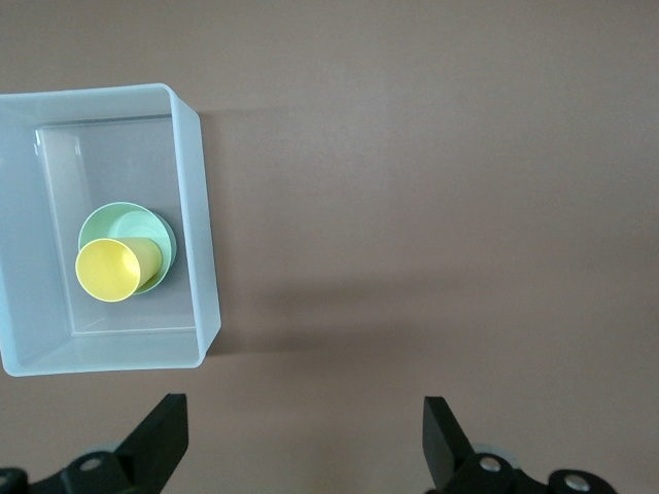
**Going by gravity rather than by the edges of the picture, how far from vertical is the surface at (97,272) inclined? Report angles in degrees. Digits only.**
57

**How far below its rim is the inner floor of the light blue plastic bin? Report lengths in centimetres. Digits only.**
9.8

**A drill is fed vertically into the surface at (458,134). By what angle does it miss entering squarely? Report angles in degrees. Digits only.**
0

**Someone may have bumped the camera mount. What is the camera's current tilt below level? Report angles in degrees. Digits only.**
82

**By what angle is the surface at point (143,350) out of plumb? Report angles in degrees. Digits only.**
3

